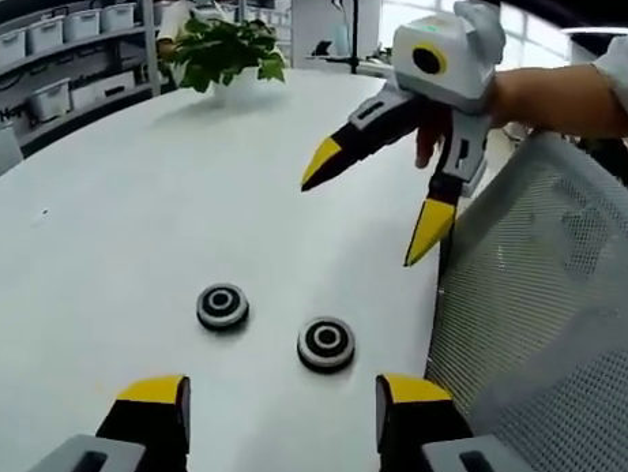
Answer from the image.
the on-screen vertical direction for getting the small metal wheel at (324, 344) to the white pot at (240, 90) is up
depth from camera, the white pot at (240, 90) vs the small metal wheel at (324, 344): farther
